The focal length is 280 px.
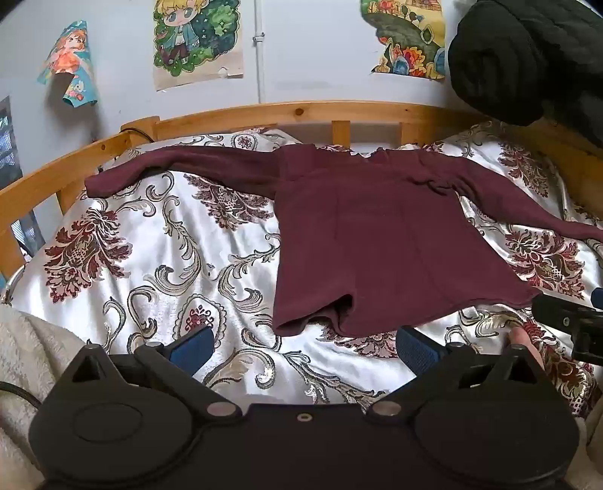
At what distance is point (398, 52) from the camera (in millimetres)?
605

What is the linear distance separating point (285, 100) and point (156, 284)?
604 millimetres

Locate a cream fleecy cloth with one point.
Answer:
[34,346]

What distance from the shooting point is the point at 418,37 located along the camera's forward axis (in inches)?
22.51

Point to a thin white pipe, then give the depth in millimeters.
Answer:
[259, 49], 590 millimeters

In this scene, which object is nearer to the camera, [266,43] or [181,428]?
[181,428]

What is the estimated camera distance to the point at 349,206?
1.642ft

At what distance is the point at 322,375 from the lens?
9.69 inches

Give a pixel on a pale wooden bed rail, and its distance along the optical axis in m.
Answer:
(301, 112), 0.640 m

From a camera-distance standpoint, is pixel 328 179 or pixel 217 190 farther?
pixel 328 179

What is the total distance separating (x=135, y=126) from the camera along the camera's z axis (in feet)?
1.93

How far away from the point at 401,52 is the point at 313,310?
76.7cm

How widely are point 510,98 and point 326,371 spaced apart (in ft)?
2.02

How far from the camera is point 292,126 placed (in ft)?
2.19

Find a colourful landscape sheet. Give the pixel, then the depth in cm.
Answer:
[405,36], 57.3 cm

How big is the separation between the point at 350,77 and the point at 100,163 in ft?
2.18

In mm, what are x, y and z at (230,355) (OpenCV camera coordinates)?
(-71, 92, 253)

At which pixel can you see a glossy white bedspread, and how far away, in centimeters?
(211, 264), 37.9 centimeters

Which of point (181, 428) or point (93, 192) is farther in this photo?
point (93, 192)

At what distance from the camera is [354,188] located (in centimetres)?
53.8

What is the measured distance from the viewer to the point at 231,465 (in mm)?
42

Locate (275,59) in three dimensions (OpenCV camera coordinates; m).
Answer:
(-0.079, -0.534, 0.613)
